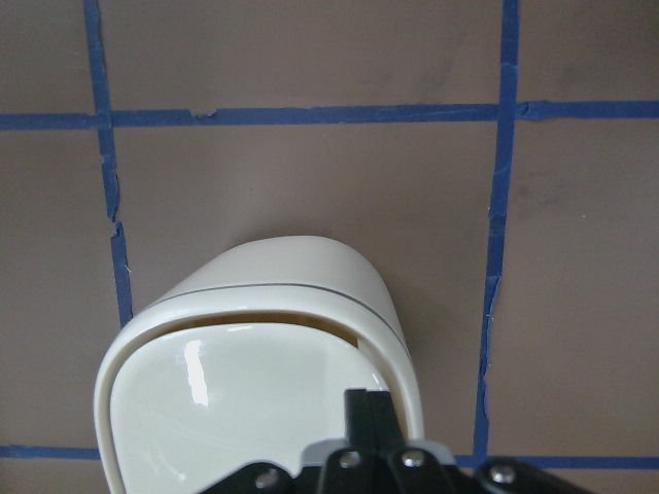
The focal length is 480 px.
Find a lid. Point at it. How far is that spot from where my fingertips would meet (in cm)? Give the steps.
Where the fingertips would meet: pixel (367, 422), depth ≈ 16.0 cm
Lid: pixel (209, 400), depth ≈ 18.0 cm
Forward = object depth − fingertip depth = 18.0 − 16.0 = 2.0 cm
Right of the fingertips ≈ -5.9 cm
Down from the fingertips ≈ -0.1 cm
Straight-line distance = √(forward² + right² + down²) = √(2.0² + (-5.9)² + (-0.1)²) = 6.2 cm
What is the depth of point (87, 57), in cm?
28.3
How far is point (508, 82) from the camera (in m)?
0.278
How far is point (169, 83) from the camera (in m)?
0.285
